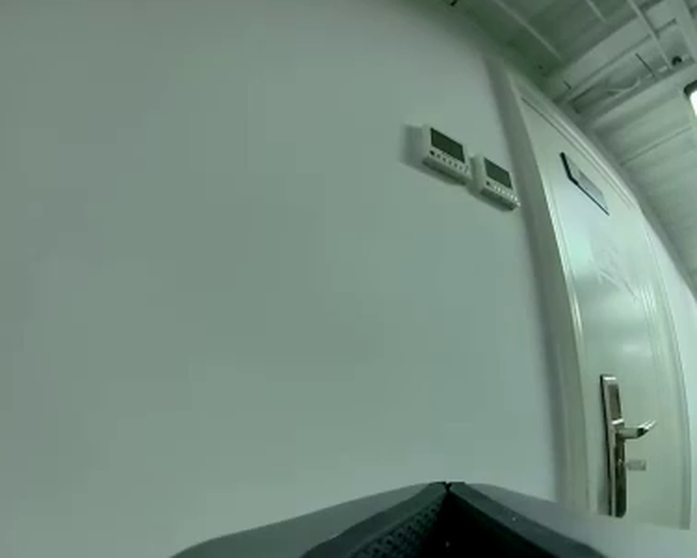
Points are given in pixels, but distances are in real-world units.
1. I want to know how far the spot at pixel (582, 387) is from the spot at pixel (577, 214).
53.0 centimetres
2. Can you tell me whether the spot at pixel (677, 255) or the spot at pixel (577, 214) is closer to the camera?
The spot at pixel (577, 214)
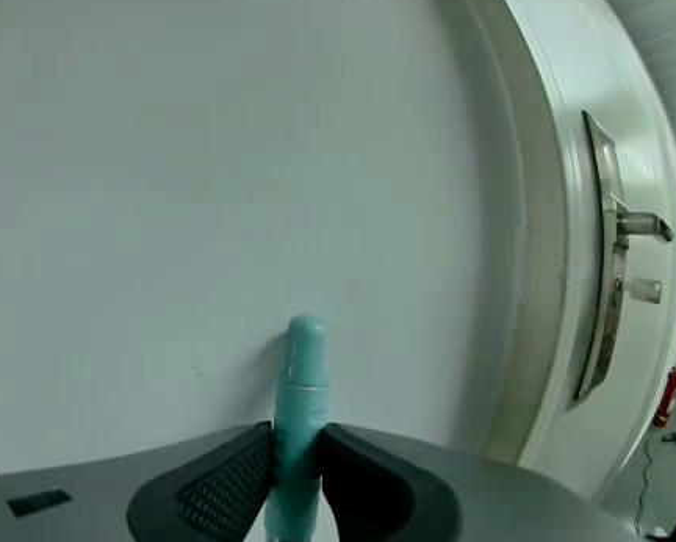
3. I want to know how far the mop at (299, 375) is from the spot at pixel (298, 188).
8.3 centimetres
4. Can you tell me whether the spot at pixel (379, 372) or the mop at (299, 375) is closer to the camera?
The mop at (299, 375)
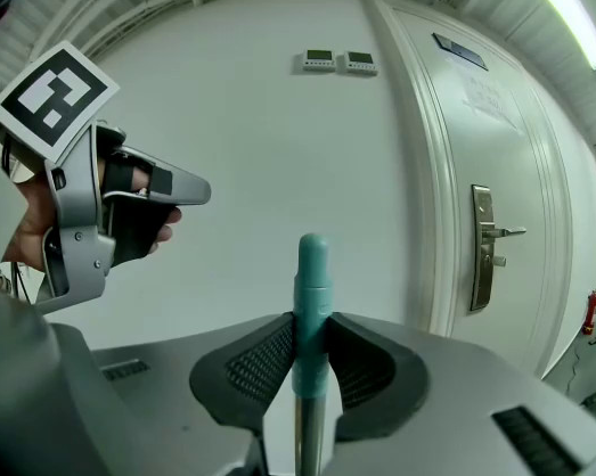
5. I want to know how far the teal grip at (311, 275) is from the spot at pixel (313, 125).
35.0 centimetres
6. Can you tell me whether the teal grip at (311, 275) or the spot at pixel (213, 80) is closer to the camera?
The teal grip at (311, 275)
